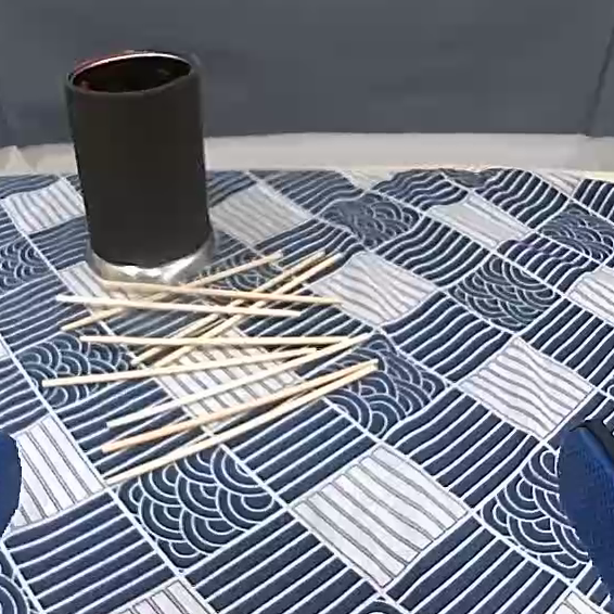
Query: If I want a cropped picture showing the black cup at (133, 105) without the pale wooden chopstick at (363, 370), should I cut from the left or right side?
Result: Right
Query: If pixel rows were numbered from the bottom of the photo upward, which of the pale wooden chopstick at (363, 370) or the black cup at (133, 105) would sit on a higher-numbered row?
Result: The black cup
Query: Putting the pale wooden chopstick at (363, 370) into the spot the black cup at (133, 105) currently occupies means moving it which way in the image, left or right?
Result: Left
